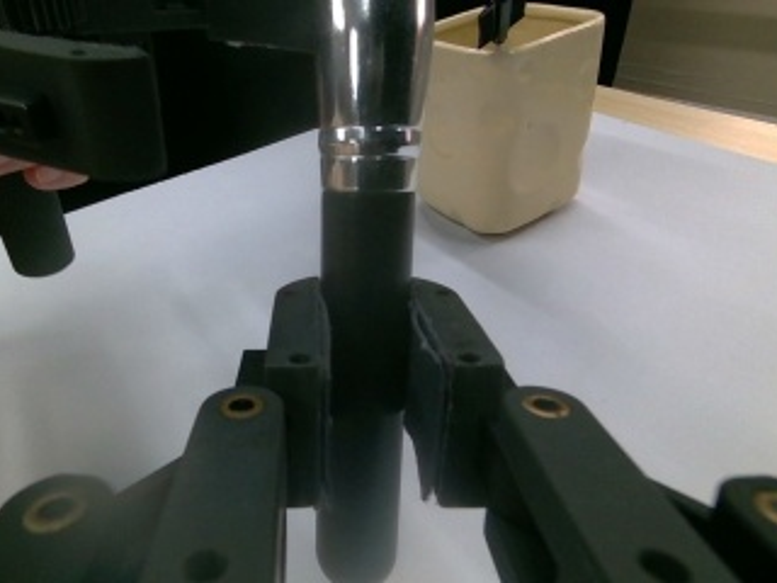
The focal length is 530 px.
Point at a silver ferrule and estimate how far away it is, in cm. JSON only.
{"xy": [377, 40], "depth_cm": 7.4}
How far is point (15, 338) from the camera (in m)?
0.32
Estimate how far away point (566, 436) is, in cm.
6.4
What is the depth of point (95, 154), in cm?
9.1
